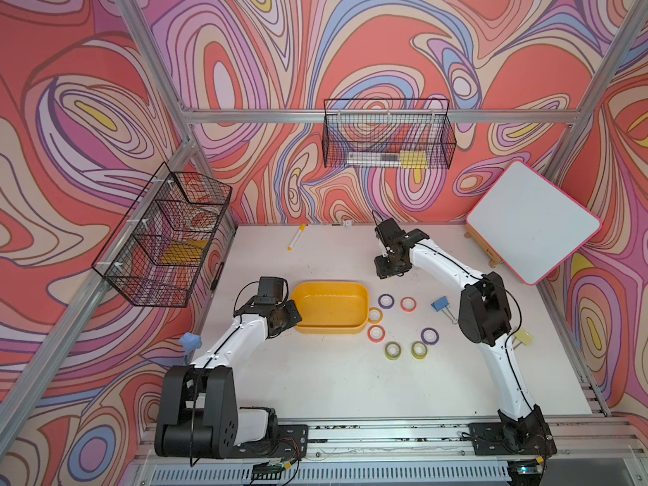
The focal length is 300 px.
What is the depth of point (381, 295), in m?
1.013
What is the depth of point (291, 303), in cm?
82.2
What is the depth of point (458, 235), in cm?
120.7
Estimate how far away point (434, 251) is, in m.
0.691
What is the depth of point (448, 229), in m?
1.226
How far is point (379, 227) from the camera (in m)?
0.838
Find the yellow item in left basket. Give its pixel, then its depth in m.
(184, 251), 0.725 m
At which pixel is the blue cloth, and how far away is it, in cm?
(190, 342), 67.0 cm
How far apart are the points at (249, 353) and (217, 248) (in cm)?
73.5
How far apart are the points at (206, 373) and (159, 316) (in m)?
0.508
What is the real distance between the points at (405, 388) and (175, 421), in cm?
57.4
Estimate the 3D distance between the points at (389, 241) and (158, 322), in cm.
67.3
